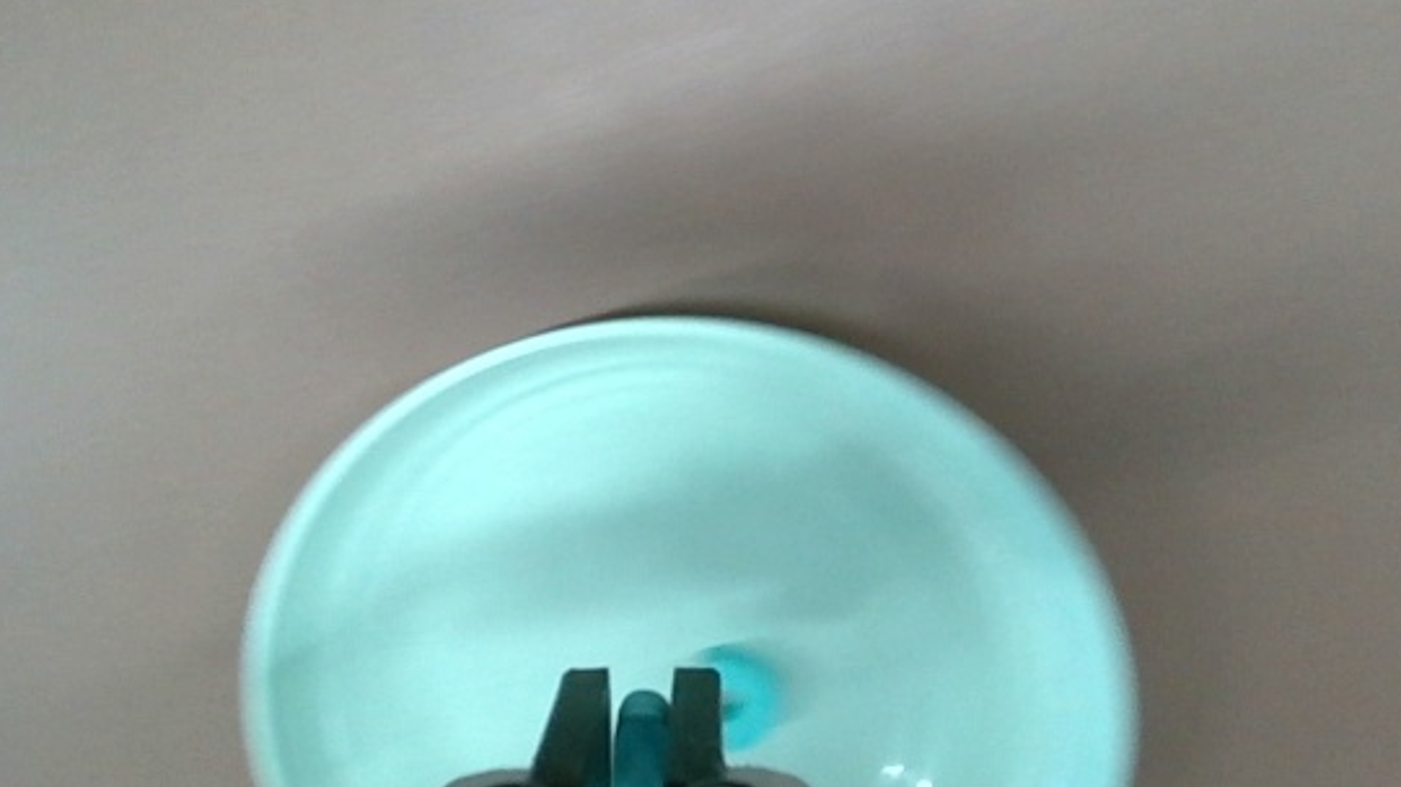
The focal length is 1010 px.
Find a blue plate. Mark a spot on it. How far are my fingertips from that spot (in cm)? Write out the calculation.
Where the fingertips would meet: pixel (639, 727), depth ≈ 16.4 cm
Blue plate: pixel (638, 498), depth ≈ 22.8 cm
Ahead = object depth - fingertip depth = 22.8 - 16.4 = 6.4 cm
Right of the fingertips ≈ -0.4 cm
Down from the fingertips ≈ -2.8 cm
Distance = sqrt(ahead^2 + right^2 + down^2) = sqrt(6.4^2 + (-0.4)^2 + (-2.8)^2) = 7.0 cm
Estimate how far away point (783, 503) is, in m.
0.23
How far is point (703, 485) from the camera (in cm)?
22.6
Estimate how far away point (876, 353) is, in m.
0.23
